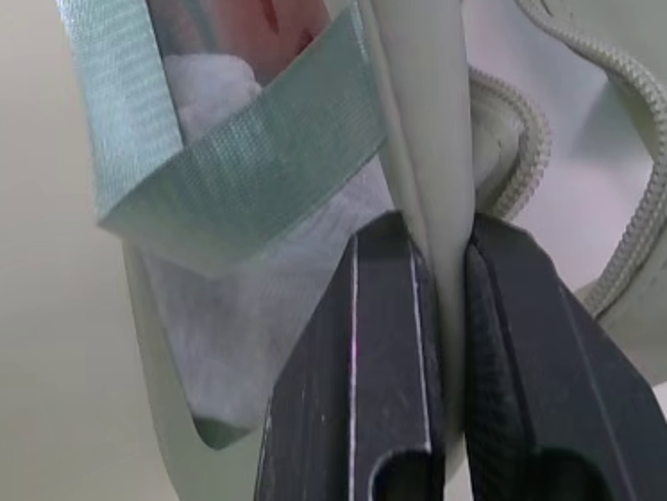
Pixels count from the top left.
Q1. Say how far point <605, 52> is from point <617, 265>. Report lengths in cm. Tell me briefly.
A1. Just about 3.0 centimetres.

Q2. Is point <540, 301> more than 10 centimetres from where the picture was taken?
A2. no

Q3. Estimate the camera's range to point <662, 303>. Report lengths in cm. Tell me briefly.
A3. 9.4 centimetres from the camera.

Q4. Please report the distance between the lens and point <444, 287>. Report lengths in cm. Answer in a sentence.
A4. Its depth is about 7.9 centimetres.

